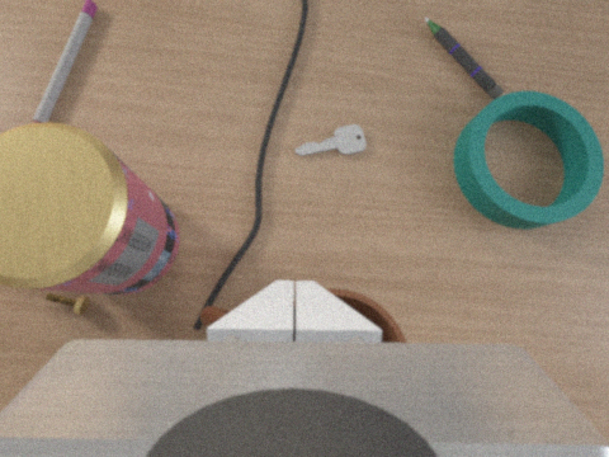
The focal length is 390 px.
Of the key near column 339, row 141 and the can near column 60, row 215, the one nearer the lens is the can.
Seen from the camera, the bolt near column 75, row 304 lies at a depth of 24.8cm.
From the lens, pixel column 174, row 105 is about 29.2cm away.
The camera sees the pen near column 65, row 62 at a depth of 28.3cm.
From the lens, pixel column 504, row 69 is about 32.2cm away.
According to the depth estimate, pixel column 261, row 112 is 29.7cm from the camera.
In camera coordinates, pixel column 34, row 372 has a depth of 24.9cm.
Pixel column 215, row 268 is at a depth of 27.2cm.
